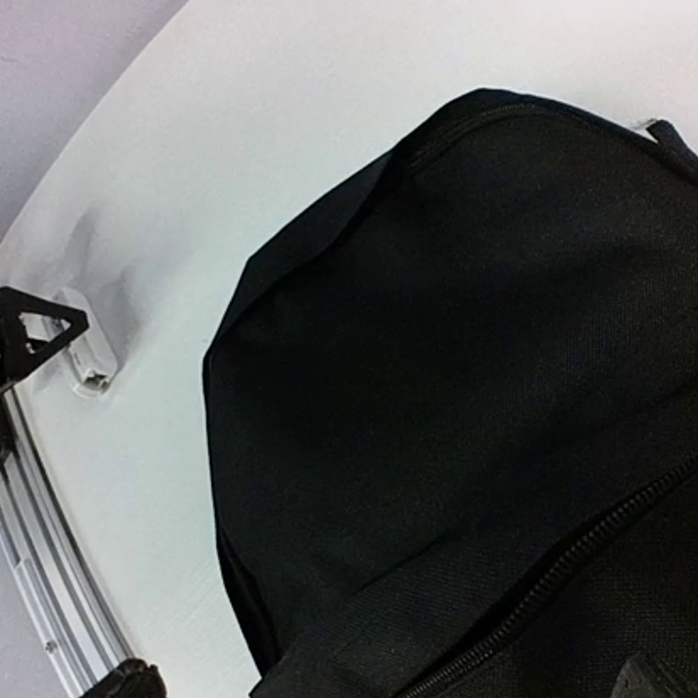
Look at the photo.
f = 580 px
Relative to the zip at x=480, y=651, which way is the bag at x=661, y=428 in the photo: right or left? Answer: right
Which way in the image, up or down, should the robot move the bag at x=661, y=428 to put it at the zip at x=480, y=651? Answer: down
